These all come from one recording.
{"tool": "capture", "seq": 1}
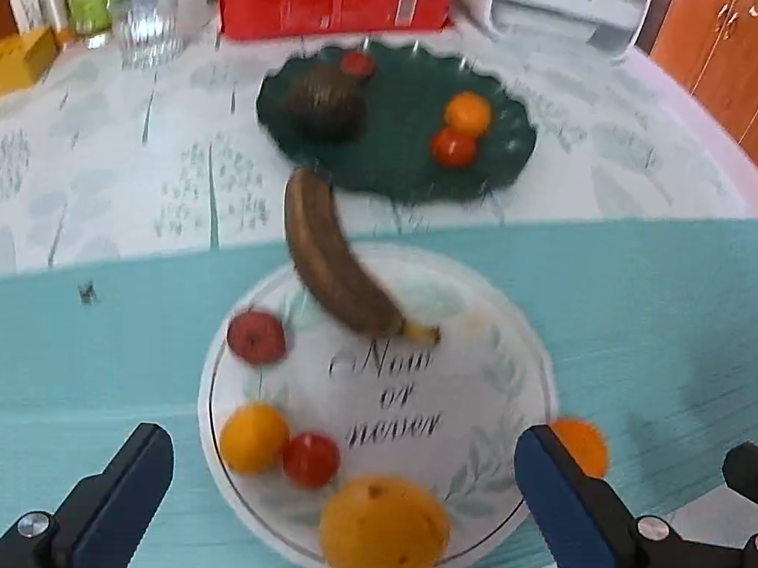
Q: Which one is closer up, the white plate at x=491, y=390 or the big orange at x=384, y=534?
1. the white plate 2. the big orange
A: 2.
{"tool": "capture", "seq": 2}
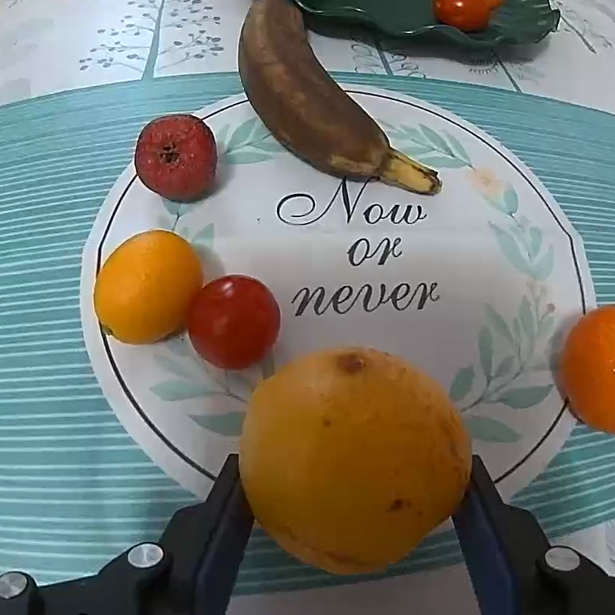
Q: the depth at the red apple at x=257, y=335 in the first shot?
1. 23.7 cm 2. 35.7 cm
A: 1.
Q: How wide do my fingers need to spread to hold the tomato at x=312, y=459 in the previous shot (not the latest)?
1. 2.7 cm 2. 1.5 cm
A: 1.
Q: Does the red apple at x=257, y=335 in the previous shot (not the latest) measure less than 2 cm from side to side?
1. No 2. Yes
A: 1.
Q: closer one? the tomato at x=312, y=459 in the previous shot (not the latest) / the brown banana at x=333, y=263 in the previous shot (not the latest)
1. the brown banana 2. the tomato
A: 2.
